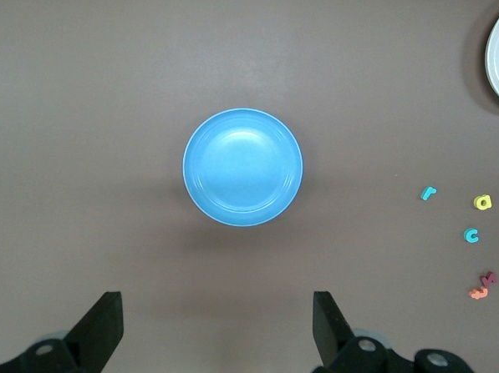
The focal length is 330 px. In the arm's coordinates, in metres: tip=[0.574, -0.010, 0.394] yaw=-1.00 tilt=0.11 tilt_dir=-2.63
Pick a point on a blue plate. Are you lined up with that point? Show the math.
Blue plate: at (242, 164)
Where the gripper would land: (234, 166)
Gap right in the picture ≈ 0.015 m
Gap up in the picture ≈ 0.002 m
Picture right, in the arm's axes = (cos(yaw), sin(yaw)) = (cos(-1.00), sin(-1.00)) = (0.540, -0.841)
Picture up, in the arm's axes = (-sin(yaw), cos(yaw)) = (0.841, 0.540)
Move = gap right × picture right + gap up × picture up = 0.015 × (0.540, -0.841) + 0.002 × (0.841, 0.540) = (0.010, -0.012) m
Target = tip + move = (0.574, -0.010) + (0.010, -0.012) = (0.584, -0.022) m
Length of the move = √(0.010² + (-0.012)²) = 0.016 m
Lined up (within 0.02 m)? 0.016 < 0.02, so yes
